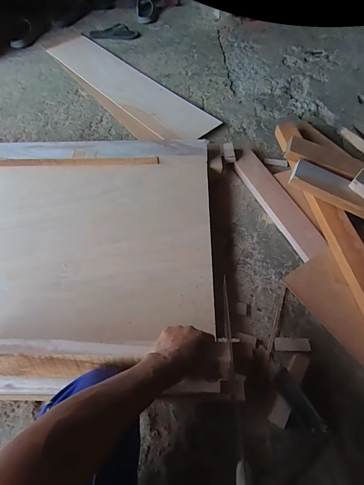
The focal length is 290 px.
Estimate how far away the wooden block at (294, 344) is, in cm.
66.8
